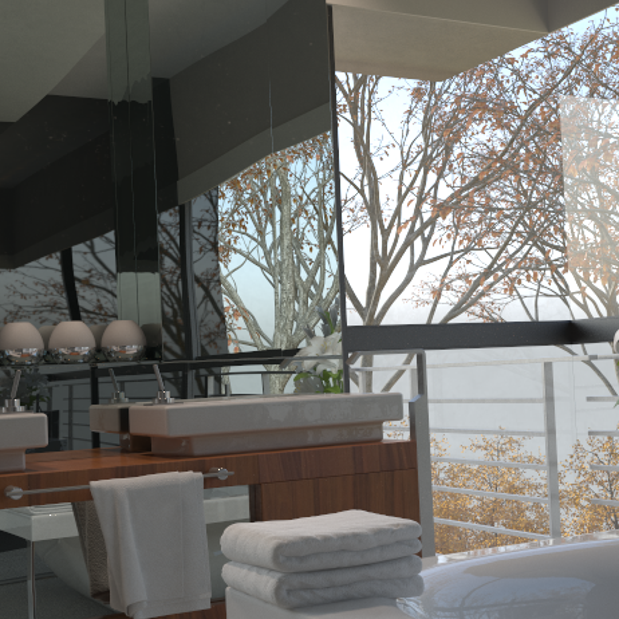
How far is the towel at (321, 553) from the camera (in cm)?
231.7
